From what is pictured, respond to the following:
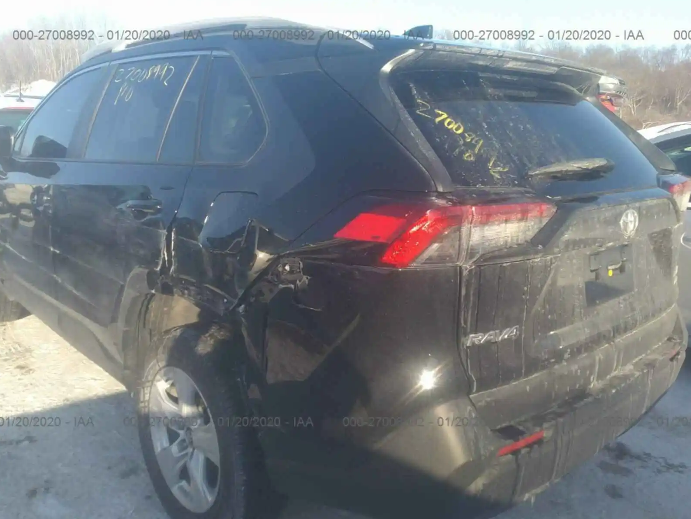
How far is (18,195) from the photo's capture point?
157 inches

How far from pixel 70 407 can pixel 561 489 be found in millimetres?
2662

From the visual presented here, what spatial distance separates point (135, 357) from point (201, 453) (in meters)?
0.66

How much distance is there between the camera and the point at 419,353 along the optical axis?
73.0 inches

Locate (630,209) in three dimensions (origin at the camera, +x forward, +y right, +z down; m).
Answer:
(2.32, 1.00, -0.17)

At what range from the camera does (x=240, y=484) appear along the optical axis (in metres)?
2.32

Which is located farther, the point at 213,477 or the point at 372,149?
the point at 213,477

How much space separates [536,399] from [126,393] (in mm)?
2638

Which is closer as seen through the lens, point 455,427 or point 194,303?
point 455,427

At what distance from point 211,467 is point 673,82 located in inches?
1083

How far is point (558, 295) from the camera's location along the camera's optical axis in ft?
6.92

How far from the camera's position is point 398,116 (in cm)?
200

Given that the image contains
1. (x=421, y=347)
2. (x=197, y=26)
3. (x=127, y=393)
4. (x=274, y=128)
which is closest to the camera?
(x=421, y=347)

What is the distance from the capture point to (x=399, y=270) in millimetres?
1825

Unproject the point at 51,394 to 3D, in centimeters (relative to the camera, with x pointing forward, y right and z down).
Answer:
(386, -174, 80)

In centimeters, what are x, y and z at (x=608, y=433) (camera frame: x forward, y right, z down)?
(232, 92, 61)

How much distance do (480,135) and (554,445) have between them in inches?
39.8

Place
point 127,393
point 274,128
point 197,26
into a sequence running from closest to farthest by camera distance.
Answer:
1. point 274,128
2. point 197,26
3. point 127,393

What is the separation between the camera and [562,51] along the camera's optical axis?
8.54 m

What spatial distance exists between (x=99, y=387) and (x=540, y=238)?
119 inches

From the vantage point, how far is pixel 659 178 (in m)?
2.67

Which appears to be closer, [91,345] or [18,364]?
[91,345]

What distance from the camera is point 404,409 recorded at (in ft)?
6.13
